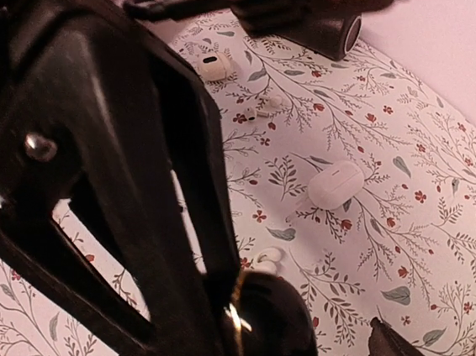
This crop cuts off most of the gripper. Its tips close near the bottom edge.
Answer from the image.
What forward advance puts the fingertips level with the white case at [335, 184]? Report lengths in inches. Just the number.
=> 7.5
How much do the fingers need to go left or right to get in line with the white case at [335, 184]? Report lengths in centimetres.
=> 7.0 right
